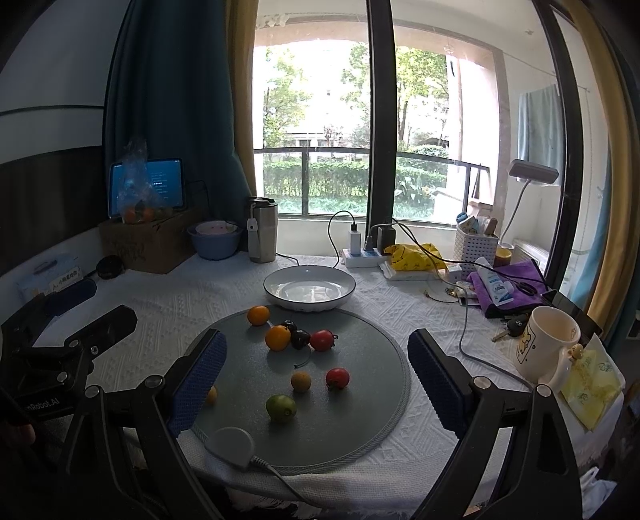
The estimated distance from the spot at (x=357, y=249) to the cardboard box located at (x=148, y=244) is 21 inches.
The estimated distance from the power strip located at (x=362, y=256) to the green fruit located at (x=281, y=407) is 18 inches.
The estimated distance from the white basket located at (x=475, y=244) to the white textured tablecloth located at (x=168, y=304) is 27 inches.
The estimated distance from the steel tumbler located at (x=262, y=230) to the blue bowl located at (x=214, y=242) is 5 inches.
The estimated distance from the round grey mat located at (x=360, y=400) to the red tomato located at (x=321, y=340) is 4 inches.
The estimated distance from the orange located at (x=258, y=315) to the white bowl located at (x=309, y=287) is 6 inches.
